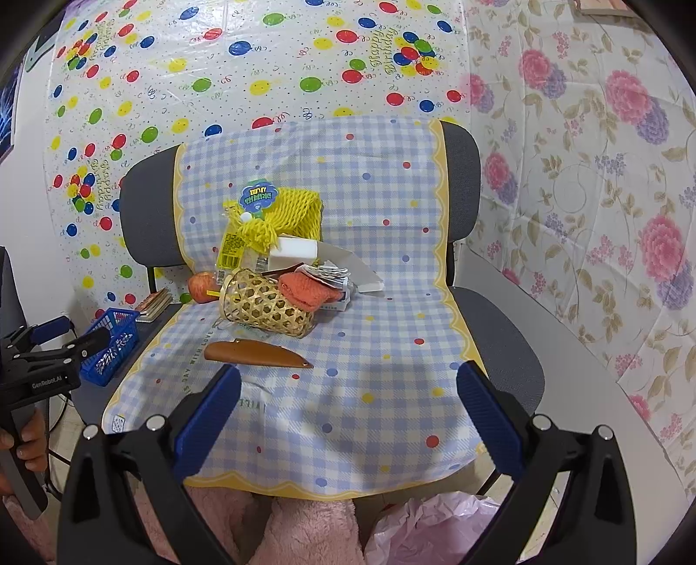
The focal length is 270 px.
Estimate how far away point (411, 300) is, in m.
0.501
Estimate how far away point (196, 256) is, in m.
0.523
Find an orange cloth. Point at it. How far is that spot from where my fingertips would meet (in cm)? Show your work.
Where the fingertips would meet: pixel (349, 367), depth ~ 12.9 cm
Orange cloth: pixel (300, 289), depth ~ 36.1 cm
Ahead = object depth - fingertip depth = 36.1 - 12.9 = 23.2 cm
Right of the fingertips ~ -6.4 cm
Down from the fingertips ~ -4.2 cm
Total distance = sqrt(ahead**2 + right**2 + down**2) = sqrt(23.2**2 + (-6.4)**2 + (-4.2)**2) = 24.4 cm
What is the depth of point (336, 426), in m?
0.278
